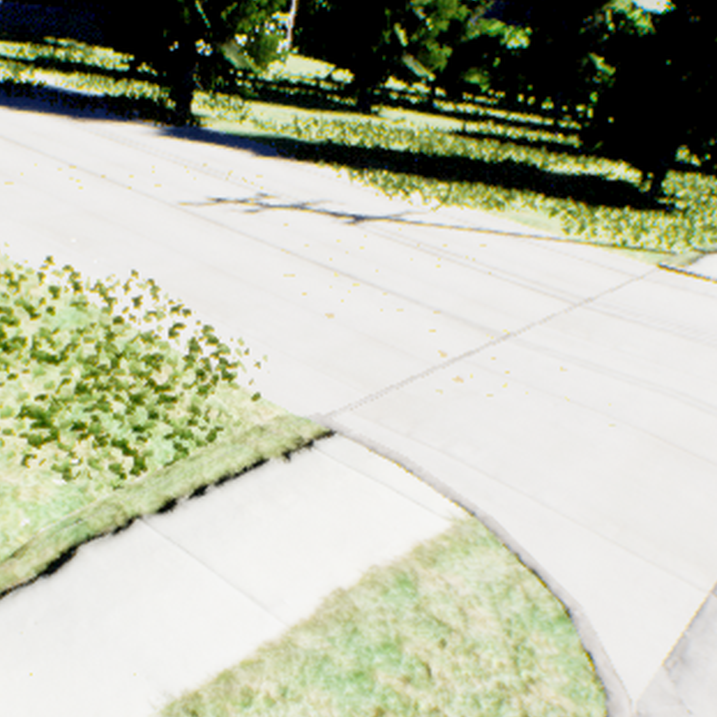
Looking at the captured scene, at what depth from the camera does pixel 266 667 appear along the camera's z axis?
3.61 metres

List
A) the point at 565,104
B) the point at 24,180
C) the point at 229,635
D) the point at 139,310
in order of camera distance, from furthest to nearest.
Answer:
the point at 565,104, the point at 24,180, the point at 139,310, the point at 229,635

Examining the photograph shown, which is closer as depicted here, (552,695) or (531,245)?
(552,695)

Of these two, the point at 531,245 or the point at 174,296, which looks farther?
the point at 531,245

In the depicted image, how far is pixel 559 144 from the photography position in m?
29.1

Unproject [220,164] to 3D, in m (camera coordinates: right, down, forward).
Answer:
(-2.91, -3.80, 15.68)

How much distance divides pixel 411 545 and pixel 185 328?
12.7 feet

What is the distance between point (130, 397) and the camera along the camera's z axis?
6062 mm

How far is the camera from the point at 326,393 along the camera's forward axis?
277 inches

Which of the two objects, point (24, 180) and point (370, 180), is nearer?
point (24, 180)

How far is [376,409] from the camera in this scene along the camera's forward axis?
6937 mm

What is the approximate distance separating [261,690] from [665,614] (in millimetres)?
2922

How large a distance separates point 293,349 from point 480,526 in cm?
321

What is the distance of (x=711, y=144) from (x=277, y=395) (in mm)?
16339

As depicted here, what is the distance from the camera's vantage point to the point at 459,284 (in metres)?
11.2

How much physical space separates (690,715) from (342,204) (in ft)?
37.9

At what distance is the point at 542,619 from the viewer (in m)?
4.54

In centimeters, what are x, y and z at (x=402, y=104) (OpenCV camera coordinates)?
(137, -964, 3230)

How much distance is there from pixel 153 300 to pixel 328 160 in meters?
10.7

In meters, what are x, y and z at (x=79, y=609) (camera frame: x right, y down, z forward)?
(-1.51, 1.35, 3.65)

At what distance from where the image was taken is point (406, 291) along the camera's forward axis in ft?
34.1

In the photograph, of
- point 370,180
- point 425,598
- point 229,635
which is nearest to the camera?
point 229,635

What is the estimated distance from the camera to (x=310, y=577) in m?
4.37
